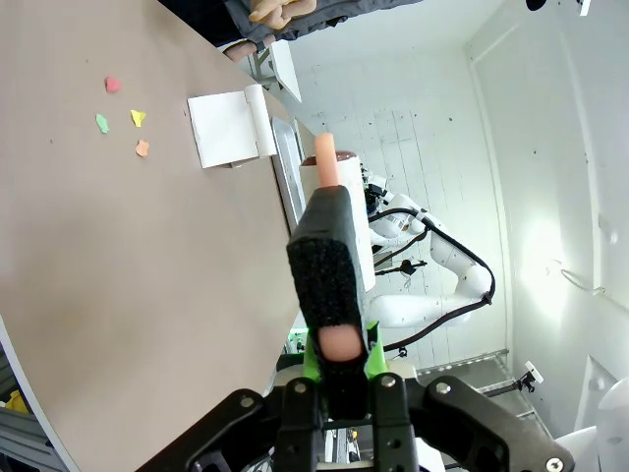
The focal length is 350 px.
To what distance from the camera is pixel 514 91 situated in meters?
2.75

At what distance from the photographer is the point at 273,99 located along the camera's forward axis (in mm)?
1084

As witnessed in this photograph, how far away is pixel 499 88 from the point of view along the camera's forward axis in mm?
3024

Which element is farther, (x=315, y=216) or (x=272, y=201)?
(x=272, y=201)

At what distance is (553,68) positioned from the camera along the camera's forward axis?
2012mm

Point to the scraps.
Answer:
(138, 118)

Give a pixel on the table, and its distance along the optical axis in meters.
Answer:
(119, 276), 0.263 meters

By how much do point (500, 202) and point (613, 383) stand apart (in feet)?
8.04

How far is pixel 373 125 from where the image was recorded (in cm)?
386.2

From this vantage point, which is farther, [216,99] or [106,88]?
[216,99]

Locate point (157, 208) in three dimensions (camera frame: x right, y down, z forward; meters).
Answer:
(-0.170, -0.047, 0.340)

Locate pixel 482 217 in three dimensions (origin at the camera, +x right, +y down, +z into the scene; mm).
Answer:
(1902, -436, 3905)

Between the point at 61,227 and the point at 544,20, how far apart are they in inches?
119.39

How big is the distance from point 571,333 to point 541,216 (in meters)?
1.12

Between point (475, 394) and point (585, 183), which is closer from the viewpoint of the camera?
point (475, 394)

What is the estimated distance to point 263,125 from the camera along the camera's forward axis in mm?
486

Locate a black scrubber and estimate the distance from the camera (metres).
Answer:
(324, 266), 0.093 metres

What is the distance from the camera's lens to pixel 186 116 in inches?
17.02

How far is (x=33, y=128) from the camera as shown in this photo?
178 mm

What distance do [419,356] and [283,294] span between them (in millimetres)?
4154
